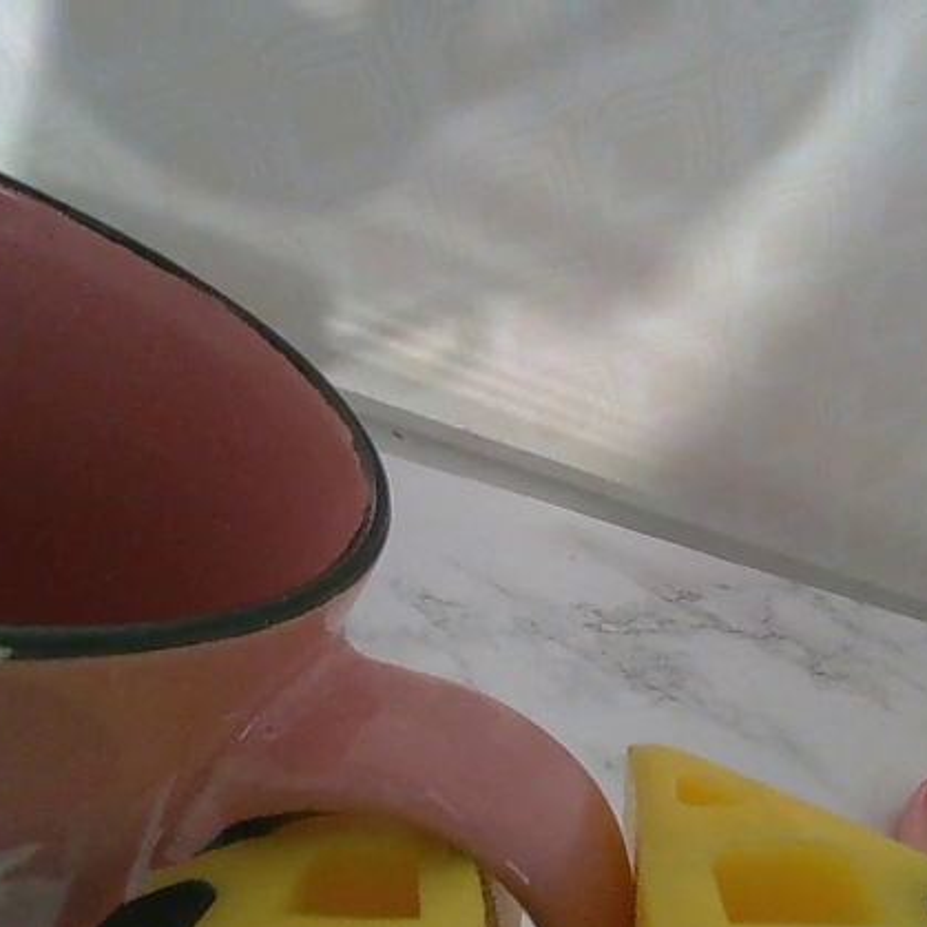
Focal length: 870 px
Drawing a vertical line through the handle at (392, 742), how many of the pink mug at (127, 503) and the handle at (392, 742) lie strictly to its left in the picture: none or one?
one
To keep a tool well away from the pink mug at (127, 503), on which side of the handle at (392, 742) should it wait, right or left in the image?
right
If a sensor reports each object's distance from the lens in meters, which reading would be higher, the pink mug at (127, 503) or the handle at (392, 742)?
the pink mug
